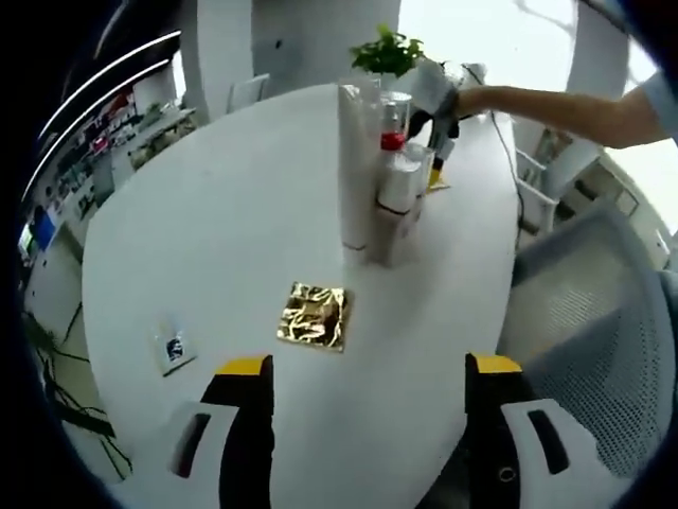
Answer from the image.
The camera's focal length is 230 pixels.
How far does the camera sit from the crinkled gold foil square at (313, 317)? Answer in a sentence. The depth is 206 mm.
What's the distance from my viewpoint to the tall white tube at (356, 170)? Answer in a sentence. It's about 148 mm away.
Is it more than 90 mm from the camera to the white pump bottle at (402, 179)? Return a boolean. true
Check which of the spot at (344, 240) and the spot at (182, 221) is farther from the camera. Tell me briefly. The spot at (182, 221), by depth.
Need depth of the spot at (295, 150) from the camera. Tell me briefly. 423 mm, roughly.
How far off is the spot at (329, 400) from whoever took this picture? Answer in a sentence. I'd say 162 mm.
Distance of the spot at (483, 153) from the lens? Answer in a sentence. The camera is 478 mm from the spot at (483, 153).
